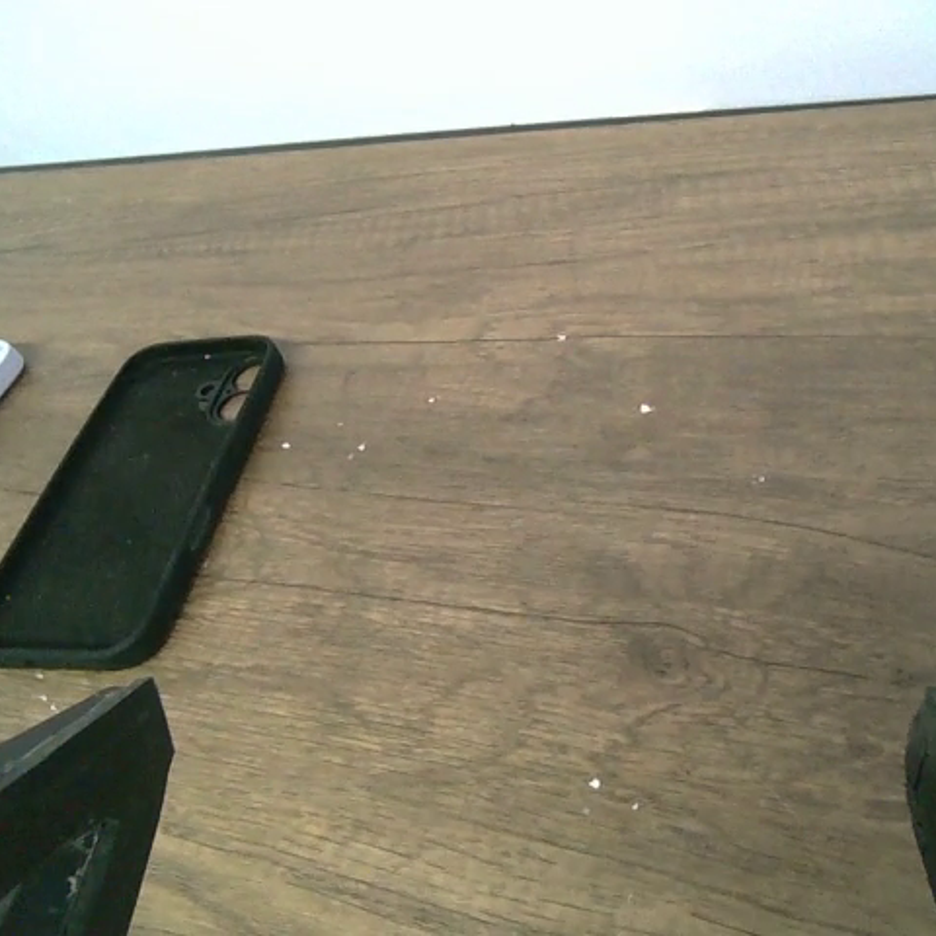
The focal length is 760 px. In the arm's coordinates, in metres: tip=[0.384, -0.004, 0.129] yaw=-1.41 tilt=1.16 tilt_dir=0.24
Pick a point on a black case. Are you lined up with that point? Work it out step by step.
Black case: at (129, 504)
Spot straight below the gripper: (627, 920)
Gap right in the picture ≈ -0.184 m
Gap up in the picture ≈ 0.142 m
Picture right, in the arm's axes = (cos(yaw), sin(yaw)) = (cos(-1.41), sin(-1.41)) = (0.160, -0.987)
Picture up, in the arm's axes = (-sin(yaw), cos(yaw)) = (0.987, 0.160)
Move = gap right * picture right + gap up * picture up = -0.184 * (0.160, -0.987) + 0.142 * (0.987, 0.160) = (0.111, 0.204) m
New position = tip + move = (0.384, -0.004) + (0.111, 0.204) = (0.495, 0.200) m
Distance to move = sqrt(0.111^2 + 0.204^2) = 0.232 m
Lined up (within 0.02 m)? 0.232 >= 0.02, so no
